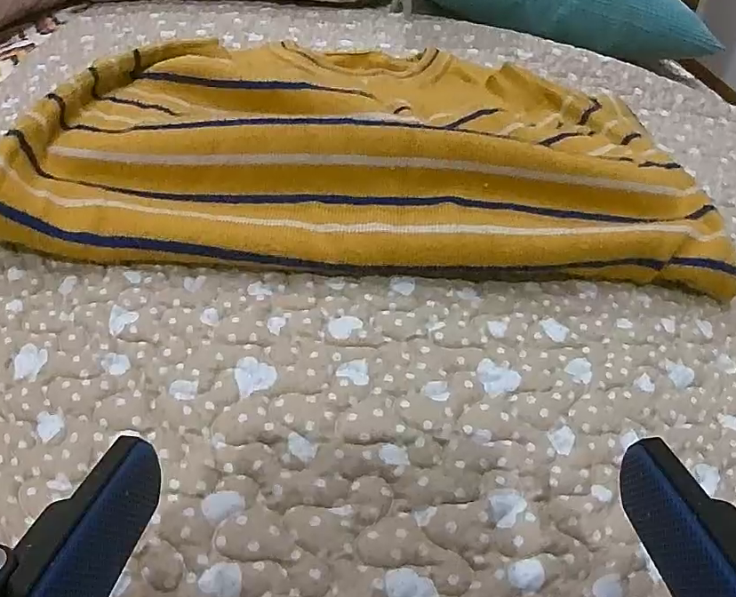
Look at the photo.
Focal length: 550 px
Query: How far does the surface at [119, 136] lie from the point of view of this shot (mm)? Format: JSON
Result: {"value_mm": 264}
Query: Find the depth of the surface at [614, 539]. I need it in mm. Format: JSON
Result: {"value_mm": 170}
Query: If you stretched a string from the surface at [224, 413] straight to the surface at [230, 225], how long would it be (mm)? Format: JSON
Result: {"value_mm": 92}
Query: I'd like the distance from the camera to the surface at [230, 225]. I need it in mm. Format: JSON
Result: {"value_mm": 245}
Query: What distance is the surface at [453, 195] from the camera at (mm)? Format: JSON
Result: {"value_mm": 264}
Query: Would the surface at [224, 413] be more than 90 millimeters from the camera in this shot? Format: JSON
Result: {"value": true}
